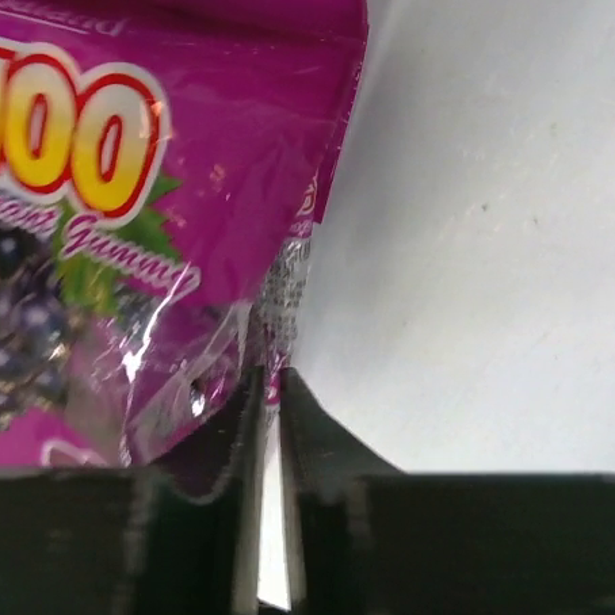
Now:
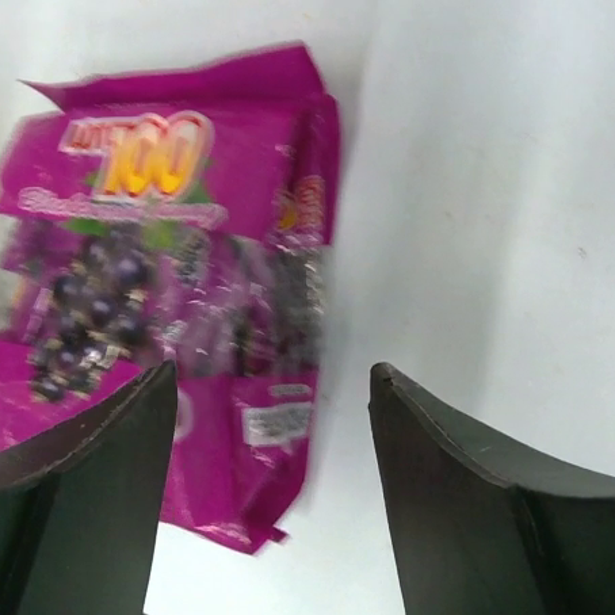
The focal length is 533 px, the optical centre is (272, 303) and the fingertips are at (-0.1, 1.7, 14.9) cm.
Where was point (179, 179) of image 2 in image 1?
[117, 194]
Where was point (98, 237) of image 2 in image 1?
out of view
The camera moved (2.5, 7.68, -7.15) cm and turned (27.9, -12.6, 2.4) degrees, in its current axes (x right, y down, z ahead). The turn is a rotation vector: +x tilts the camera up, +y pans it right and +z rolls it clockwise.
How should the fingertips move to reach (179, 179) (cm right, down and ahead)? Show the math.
In image 1: (117, 194)
Lens distortion: small
With the camera's turn undone = (117, 194) rotated by (-27.9, 12.6, -2.4) degrees = (240, 464)
Disparity in y = 464 - 179 = 285 px
Pixels from centre = 464 - 303 = 161 px
Depth = (focal length × move down - pixels from centre × move ahead) / disparity = (533 × 7.68 - 161 × (-7.15)) / 285 = (4093.44 - (-1151.15)) / 285 = 5244.59 / 285 = 18.4 cm
Right of the camera = (x - centre x) × depth / focal length = (179 - 272) × 18.4 / 533 = -3.2 cm
Down from the camera = (y - centre y) × depth / focal length = (179 - 303) × 18.4 / 533 = -4.3 cm
Offset = (right, down, depth) - fingertips = (-3.2, -4.3, 18.4) - (-0.1, 1.7, 14.9) = (-3.1, -6.0, 3.5) cm
If I closed now, would that point be between the fingertips? no
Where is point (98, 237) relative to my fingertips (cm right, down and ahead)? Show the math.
In image 1: out of view, so can't triangulate
Depth by eye ≈ 19.9 cm
Right of the camera = (x - centre x) × depth / focal length = (98 - 272) × 19.9 / 533 = -6.5 cm
Down from the camera = (y - centre y) × depth / focal length = (237 - 303) × 19.9 / 533 = -2.5 cm
Offset = (right, down, depth) - fingertips = (-6.5, -2.5, 19.9) - (-0.1, 1.7, 14.9) = (-6.4, -4.2, 5.0) cm
If I closed now, would that point be between the fingertips? no
